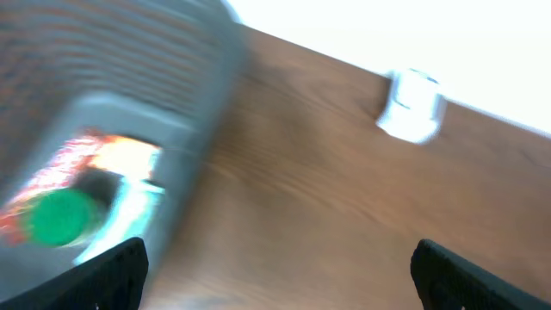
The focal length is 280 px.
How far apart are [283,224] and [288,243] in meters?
0.033

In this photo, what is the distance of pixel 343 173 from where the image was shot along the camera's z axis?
1.799ft

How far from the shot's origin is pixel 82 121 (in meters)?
0.448

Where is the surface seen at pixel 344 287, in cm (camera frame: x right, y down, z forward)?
(11.3, 22.2, 47.0)

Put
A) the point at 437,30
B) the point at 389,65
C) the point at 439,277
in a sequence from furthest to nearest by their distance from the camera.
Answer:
the point at 389,65 → the point at 437,30 → the point at 439,277

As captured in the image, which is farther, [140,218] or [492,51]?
[492,51]

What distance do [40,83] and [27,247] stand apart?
0.741 ft

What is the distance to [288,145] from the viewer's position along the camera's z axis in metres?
0.549

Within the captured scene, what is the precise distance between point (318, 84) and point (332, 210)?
0.276m

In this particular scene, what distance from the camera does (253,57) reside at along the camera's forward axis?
61.0cm

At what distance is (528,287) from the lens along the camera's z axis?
534 mm

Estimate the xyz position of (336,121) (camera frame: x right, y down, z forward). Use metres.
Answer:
(0.123, -0.071, 0.589)

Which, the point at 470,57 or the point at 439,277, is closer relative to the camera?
the point at 439,277

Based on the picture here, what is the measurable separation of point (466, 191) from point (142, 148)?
0.639 meters

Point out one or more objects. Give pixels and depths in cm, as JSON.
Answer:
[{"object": "green-capped bottle", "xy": [59, 216], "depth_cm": 32.2}]

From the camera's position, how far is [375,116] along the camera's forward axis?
2.016 ft

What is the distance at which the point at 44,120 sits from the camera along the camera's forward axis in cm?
39.5

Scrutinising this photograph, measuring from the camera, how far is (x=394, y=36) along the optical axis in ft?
1.800
